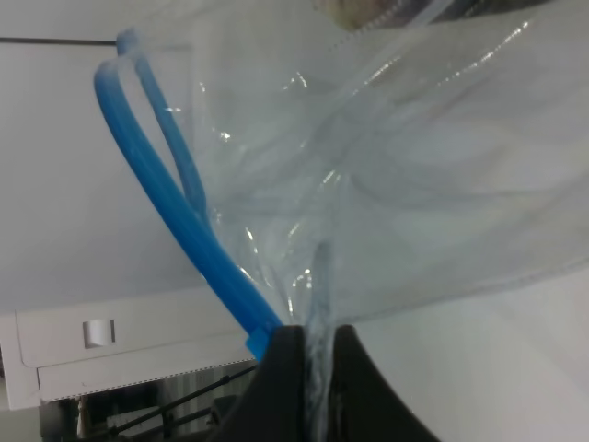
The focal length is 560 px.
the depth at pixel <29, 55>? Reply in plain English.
Roughly 61.4 cm.

